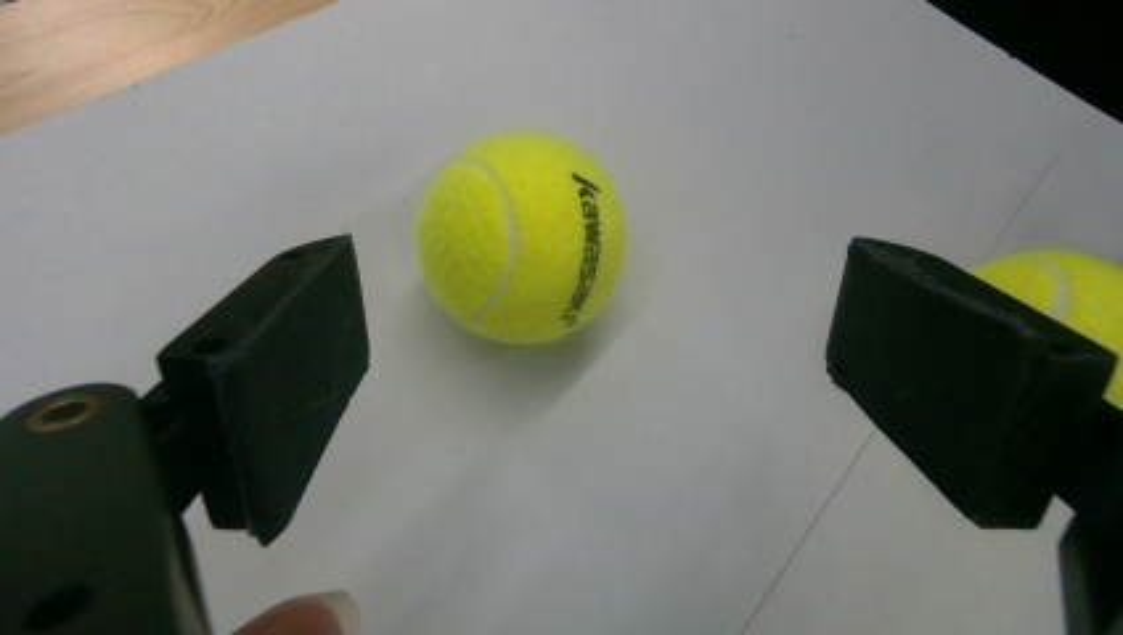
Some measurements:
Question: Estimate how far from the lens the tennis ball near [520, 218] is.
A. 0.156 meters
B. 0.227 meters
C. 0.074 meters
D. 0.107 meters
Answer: A

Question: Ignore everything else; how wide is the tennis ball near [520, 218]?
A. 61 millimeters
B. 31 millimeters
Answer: A

